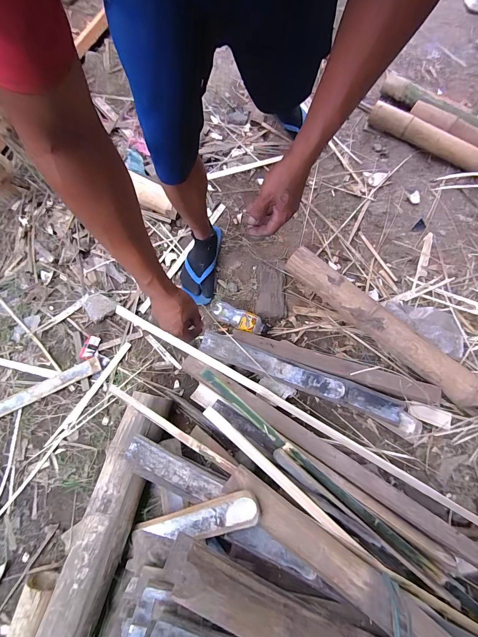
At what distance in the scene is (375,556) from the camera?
62.5 centimetres

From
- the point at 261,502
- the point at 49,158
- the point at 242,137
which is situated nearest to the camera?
the point at 49,158

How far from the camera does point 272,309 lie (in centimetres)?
90.4

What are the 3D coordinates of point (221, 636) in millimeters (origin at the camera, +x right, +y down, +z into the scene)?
(-27, 500, 463)

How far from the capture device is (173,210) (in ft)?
3.126

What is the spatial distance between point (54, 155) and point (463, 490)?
3.560ft

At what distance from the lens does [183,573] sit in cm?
50.1

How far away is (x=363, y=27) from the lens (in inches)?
11.90

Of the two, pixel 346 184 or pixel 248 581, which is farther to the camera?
pixel 346 184

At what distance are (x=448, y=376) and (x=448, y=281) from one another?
32.7cm

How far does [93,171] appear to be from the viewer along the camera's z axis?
0.318 meters

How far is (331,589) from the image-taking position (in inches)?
22.57

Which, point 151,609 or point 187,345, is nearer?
point 151,609

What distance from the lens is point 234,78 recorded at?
118.3 cm

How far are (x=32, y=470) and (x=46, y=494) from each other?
74 mm

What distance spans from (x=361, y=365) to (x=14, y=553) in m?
1.014

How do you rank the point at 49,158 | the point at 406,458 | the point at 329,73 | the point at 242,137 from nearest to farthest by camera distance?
the point at 49,158
the point at 329,73
the point at 406,458
the point at 242,137

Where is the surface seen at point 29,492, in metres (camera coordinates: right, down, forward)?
(-0.554, 0.461, 0.779)

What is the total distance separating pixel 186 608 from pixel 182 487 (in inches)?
8.12

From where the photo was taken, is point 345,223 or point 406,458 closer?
point 406,458

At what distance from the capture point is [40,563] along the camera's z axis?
28.89 inches

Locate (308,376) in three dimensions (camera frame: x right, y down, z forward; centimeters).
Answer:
(19.2, 15.9, 81.1)

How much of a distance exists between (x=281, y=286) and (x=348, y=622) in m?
0.769
